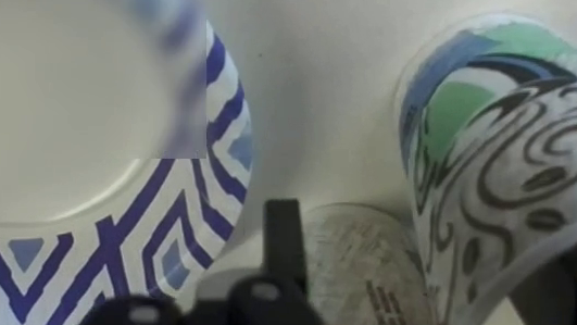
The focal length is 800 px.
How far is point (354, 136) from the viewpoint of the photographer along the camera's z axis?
26.2cm

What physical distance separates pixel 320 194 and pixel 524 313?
0.12 metres

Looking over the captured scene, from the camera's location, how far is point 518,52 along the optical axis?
8.28 inches

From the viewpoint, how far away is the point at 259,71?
0.24 metres

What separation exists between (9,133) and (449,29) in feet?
0.45

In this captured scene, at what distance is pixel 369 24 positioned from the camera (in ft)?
0.78

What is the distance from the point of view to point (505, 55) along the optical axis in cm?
20.8

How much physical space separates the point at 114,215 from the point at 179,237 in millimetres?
31

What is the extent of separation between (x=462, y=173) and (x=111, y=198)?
12.8 centimetres

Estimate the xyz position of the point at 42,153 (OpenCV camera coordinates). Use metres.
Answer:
(-0.077, -0.003, 0.248)

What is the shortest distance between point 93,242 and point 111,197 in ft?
0.05

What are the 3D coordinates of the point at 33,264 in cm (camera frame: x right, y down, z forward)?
(-8.3, 3.3, 25.8)

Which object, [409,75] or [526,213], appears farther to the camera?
[409,75]

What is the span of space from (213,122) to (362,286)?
69 mm

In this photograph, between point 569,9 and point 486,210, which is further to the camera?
point 569,9

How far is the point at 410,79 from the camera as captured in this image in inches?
9.71

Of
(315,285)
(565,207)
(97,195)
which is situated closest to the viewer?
(565,207)

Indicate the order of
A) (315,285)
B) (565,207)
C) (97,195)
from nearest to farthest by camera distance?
(565,207) → (315,285) → (97,195)

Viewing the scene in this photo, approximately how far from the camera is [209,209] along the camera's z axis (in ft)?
0.75

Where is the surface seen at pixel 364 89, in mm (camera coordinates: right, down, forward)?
(24, -23, 251)

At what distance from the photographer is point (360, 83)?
25.0 cm

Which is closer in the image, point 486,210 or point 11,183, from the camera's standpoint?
point 486,210

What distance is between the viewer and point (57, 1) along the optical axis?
0.22 metres
